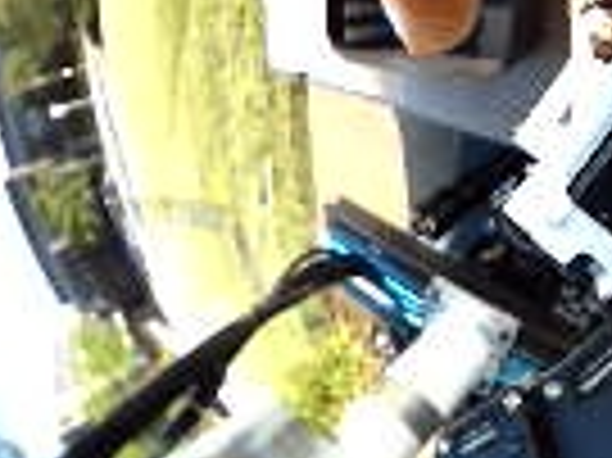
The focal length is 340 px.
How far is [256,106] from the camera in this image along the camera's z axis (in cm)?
219.0

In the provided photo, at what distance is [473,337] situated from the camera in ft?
1.35

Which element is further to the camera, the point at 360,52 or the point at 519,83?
the point at 360,52

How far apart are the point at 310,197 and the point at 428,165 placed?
0.99 metres

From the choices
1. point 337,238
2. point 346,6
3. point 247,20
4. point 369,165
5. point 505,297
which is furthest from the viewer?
point 247,20

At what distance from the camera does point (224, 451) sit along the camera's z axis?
356 millimetres

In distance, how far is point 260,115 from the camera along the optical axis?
2.17 meters

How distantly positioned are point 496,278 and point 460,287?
211 mm

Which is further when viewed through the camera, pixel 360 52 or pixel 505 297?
pixel 360 52

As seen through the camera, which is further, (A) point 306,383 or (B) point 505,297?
(A) point 306,383

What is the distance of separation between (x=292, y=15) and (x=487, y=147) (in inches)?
21.83

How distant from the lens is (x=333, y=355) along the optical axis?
7.502 feet

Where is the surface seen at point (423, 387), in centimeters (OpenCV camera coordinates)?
(12.8, 19.4, 38.5)

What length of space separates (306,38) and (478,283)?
63.8 centimetres

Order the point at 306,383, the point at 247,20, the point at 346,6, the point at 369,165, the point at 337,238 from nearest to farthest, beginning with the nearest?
the point at 346,6
the point at 337,238
the point at 369,165
the point at 247,20
the point at 306,383

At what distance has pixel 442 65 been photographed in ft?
1.19

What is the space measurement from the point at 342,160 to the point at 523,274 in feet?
4.21

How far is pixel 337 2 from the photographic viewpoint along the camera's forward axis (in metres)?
0.44

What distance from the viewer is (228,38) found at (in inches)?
85.59

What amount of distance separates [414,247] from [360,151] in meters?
1.16

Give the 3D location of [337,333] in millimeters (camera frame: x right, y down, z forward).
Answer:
(194, 727, 2416)

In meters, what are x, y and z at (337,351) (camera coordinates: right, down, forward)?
(0.180, 0.821, 2.310)

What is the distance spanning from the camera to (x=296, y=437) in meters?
0.37
